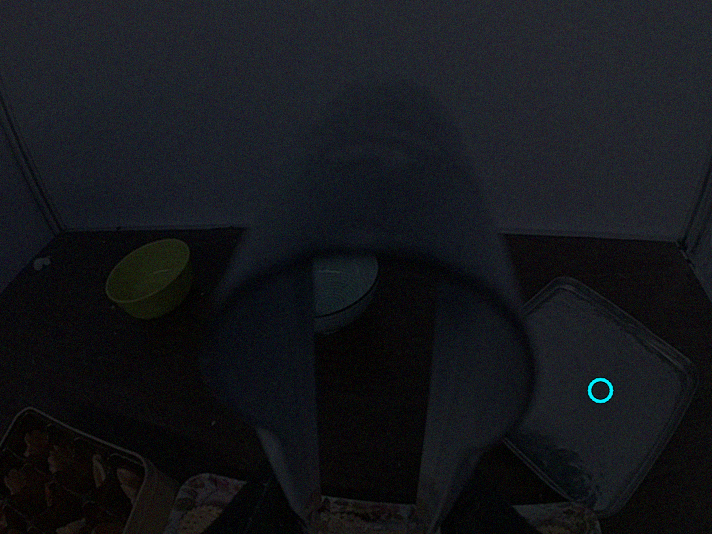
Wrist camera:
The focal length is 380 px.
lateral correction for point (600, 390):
right
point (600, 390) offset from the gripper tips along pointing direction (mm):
136
